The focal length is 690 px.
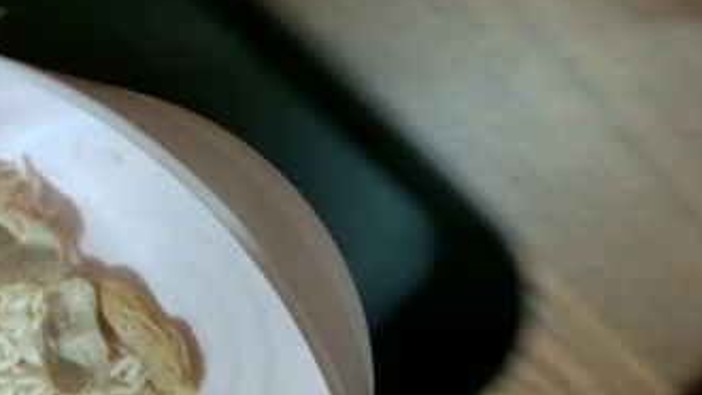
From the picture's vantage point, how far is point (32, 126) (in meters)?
0.12

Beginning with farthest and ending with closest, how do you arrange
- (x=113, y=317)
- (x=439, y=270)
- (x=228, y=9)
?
(x=439, y=270), (x=228, y=9), (x=113, y=317)

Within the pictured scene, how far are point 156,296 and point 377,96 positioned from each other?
68 millimetres

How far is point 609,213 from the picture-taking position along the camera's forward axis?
0.18 m

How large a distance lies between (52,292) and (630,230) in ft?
0.46

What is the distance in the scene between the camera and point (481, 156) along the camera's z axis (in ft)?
0.56

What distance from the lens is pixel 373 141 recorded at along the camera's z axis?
0.17 meters

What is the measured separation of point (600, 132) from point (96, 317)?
0.12 meters

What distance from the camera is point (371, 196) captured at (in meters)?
0.17

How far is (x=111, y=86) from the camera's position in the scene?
0.500 feet

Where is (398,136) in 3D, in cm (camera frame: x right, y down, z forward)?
(1.1, -1.4, 16.6)

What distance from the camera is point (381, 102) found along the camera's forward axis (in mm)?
164

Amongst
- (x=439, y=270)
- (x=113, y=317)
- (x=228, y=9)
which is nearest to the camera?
(x=113, y=317)

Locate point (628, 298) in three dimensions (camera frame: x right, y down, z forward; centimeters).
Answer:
(7.6, 2.8, 18.5)

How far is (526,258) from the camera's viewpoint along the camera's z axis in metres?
0.18

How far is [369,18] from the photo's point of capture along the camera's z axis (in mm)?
159

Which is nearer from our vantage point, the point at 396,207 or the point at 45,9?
the point at 45,9

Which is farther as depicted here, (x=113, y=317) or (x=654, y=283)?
(x=654, y=283)

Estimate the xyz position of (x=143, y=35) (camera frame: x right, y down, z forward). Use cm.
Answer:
(-4.5, -3.5, 15.3)

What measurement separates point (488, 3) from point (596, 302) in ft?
0.28

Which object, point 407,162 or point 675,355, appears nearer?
point 407,162

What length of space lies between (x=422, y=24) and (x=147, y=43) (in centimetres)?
6.1

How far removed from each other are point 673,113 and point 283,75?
0.321 feet
